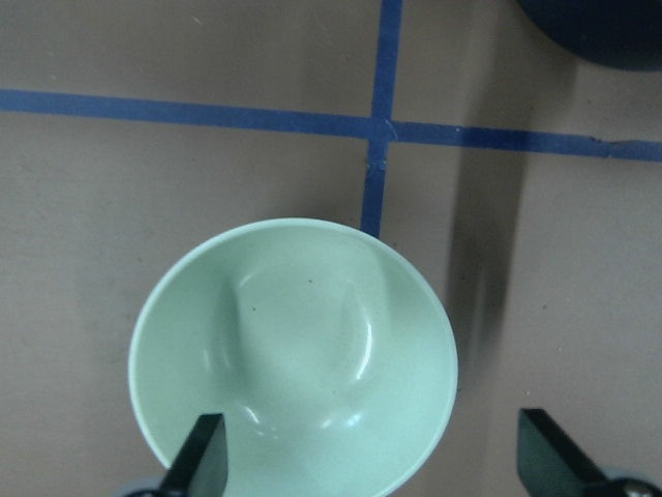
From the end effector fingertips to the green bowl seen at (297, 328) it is 4 inches.
